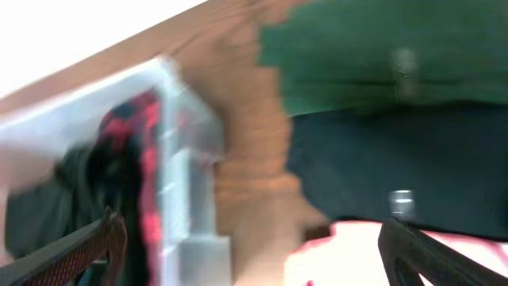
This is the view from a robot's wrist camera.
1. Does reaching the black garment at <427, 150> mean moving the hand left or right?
right
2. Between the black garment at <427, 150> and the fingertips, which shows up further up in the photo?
the black garment at <427, 150>
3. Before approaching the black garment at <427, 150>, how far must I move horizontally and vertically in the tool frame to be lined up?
right: 0.164 meters; down: 0.036 meters
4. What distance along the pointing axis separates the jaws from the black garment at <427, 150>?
0.145 meters
